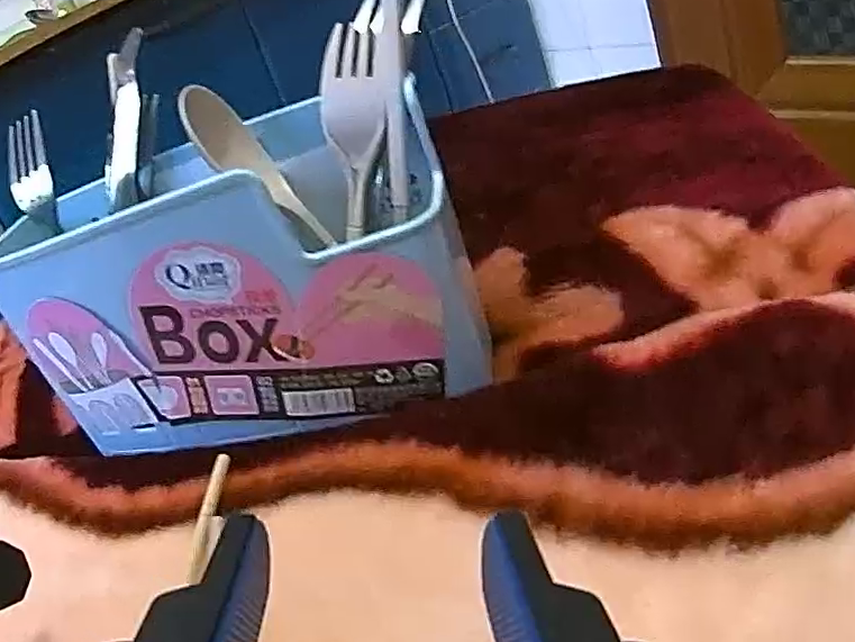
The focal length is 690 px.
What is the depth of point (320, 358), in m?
0.244
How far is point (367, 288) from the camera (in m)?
0.226
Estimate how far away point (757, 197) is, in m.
0.274
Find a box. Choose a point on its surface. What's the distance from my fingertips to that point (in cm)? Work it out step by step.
Where the fingertips would meet: at (375, 547), depth ≈ 12.9 cm
Box: at (184, 319), depth ≈ 23.9 cm
Ahead = object depth - fingertip depth = 23.9 - 12.9 = 11.0 cm
Right of the fingertips ≈ -6.7 cm
Down from the fingertips ≈ -5.0 cm
Distance = √(ahead² + right² + down²) = √(11.0² + (-6.7)² + (-5.0)²) = 13.8 cm
